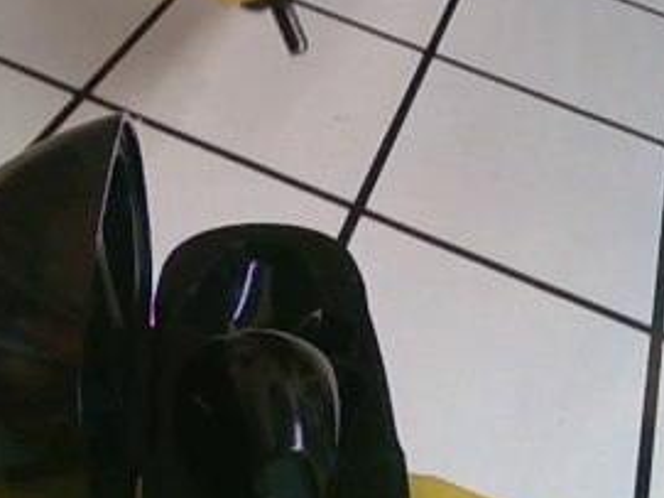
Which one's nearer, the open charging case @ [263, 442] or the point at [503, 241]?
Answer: the open charging case @ [263, 442]
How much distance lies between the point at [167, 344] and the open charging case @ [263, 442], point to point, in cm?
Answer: 1.7 centimetres
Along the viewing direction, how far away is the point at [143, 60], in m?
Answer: 0.340 metres
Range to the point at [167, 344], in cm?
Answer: 8.1 centimetres
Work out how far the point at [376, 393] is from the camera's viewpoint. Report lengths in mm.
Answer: 81 millimetres
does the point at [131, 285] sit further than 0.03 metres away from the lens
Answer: yes
